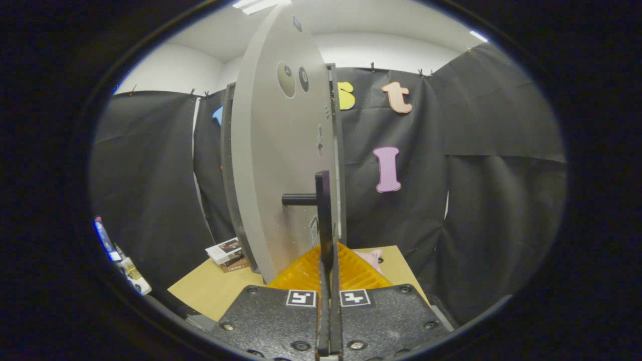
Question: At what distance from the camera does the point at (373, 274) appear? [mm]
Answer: 84 millimetres

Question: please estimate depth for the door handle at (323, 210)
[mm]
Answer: 109 millimetres

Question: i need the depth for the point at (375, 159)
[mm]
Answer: 897 millimetres

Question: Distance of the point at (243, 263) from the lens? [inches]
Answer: 25.7 inches

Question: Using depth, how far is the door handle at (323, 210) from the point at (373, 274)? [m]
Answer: 0.061 metres

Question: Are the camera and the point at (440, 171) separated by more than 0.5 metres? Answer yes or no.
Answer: yes

